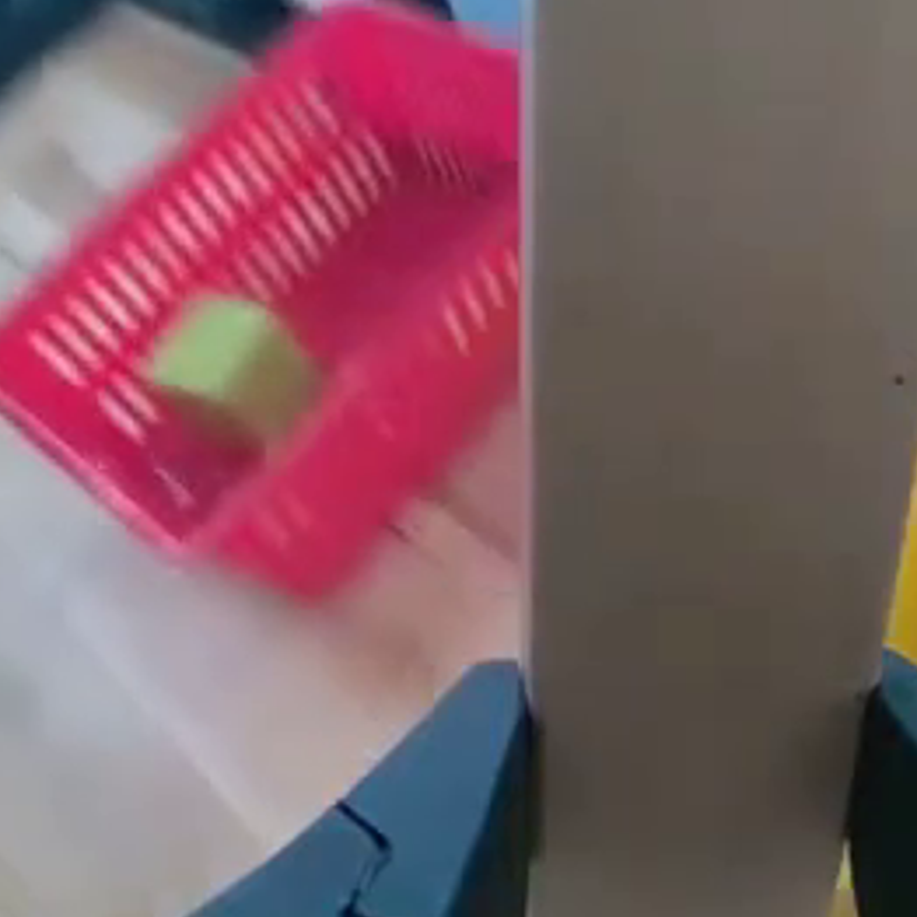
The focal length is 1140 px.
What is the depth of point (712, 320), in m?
0.08
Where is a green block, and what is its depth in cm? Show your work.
Pixel: (232, 365)
Edges: (188, 419), (284, 322)
Span in pixels = sqrt((284 - 188)^2 + (419 - 322)^2) = 136 px
Real span: about 3.7 cm
Distance = focal length * real span / span in pixels = 1140 * 3.7 / 136 = 31.0 cm
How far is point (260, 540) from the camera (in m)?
0.26
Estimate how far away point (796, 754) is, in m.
0.09
